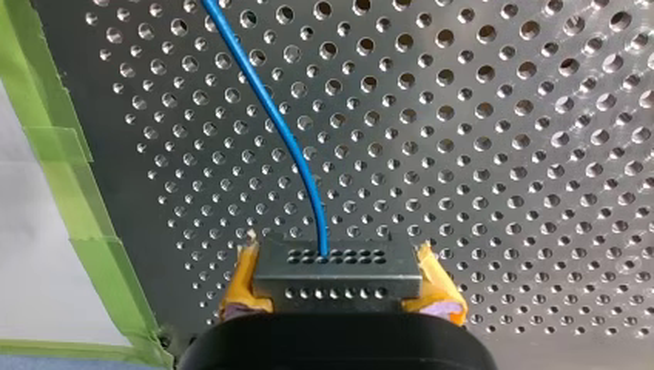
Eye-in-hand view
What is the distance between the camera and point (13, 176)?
That's 33.7cm.
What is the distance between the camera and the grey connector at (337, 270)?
That's 11.5cm.
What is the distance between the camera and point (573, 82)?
That's 23.8cm.
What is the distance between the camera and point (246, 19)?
That's 24.6cm.
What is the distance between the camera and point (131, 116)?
That's 29.3cm.
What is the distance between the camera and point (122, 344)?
That's 43.6cm.
